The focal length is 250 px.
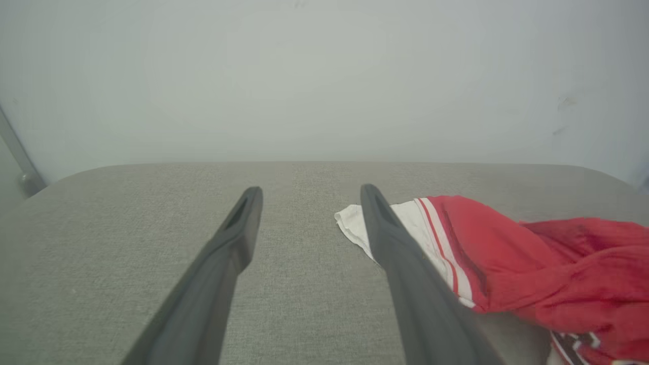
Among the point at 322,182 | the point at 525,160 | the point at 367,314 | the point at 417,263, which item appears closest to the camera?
the point at 417,263

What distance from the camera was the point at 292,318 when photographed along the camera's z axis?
0.200 m

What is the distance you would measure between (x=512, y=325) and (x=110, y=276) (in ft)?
1.186

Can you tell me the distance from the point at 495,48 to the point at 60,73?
93.6 centimetres

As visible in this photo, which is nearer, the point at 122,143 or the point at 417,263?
the point at 417,263

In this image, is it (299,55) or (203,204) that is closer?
(203,204)

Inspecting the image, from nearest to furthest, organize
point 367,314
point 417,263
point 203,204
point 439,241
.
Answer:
1. point 417,263
2. point 367,314
3. point 439,241
4. point 203,204

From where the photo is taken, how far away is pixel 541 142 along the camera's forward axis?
0.671 metres

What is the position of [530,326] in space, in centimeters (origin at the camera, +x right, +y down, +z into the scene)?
(17.8, 13.0, 20.1)

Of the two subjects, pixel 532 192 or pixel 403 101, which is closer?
pixel 532 192

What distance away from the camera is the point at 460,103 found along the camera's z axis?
0.596 m

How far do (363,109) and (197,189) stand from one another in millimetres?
399

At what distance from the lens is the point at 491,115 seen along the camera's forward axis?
0.618 metres

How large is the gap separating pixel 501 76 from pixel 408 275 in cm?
69.6

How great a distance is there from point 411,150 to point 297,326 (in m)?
0.552

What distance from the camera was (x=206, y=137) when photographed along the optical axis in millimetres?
581

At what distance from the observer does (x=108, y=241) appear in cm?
25.9

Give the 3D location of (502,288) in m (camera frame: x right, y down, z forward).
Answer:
(0.142, 0.090, 0.189)

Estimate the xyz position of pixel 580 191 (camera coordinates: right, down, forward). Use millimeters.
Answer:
(441, 29, 402)

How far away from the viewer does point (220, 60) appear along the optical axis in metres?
0.504

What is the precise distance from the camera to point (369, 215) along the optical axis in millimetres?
92

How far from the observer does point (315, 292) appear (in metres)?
0.218

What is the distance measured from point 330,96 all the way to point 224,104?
0.236 m
